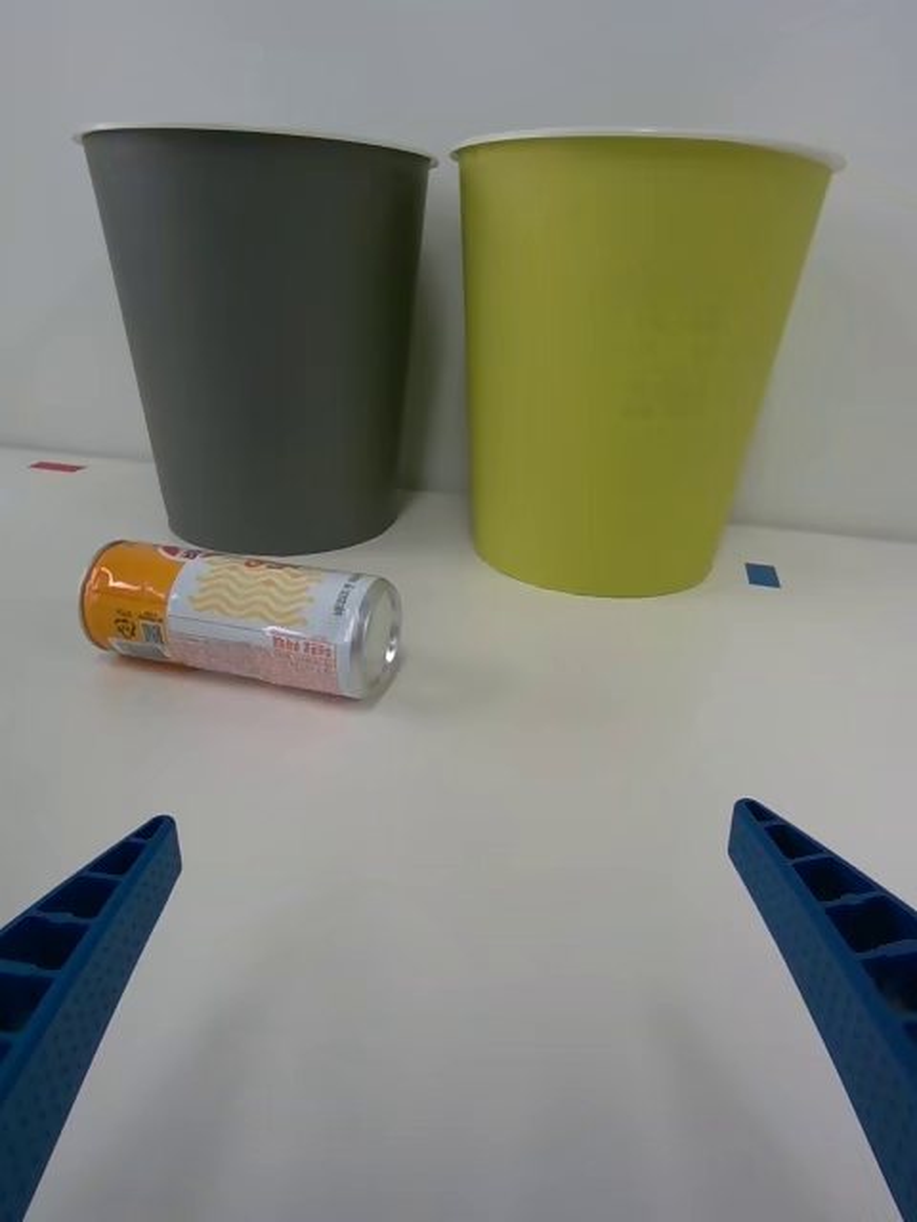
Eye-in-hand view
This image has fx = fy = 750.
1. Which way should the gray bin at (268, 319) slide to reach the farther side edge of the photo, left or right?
right
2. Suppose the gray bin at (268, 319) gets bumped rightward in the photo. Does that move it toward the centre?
yes
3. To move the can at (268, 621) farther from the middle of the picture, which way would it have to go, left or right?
left
